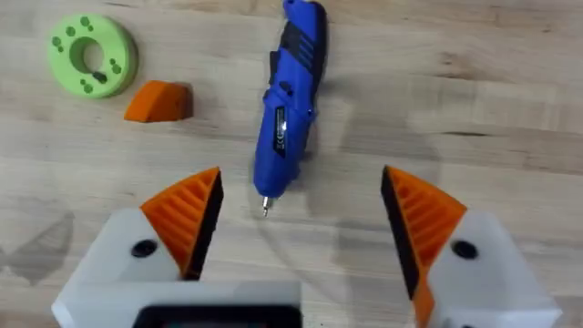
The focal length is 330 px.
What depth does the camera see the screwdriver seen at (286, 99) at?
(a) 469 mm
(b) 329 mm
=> b
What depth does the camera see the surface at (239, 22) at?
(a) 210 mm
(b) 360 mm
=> b
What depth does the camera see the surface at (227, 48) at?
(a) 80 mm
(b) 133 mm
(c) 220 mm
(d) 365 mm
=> d
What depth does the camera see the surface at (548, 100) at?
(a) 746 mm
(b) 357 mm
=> b
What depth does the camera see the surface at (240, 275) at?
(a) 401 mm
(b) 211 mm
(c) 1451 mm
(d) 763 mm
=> a
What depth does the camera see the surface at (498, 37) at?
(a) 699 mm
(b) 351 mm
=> b
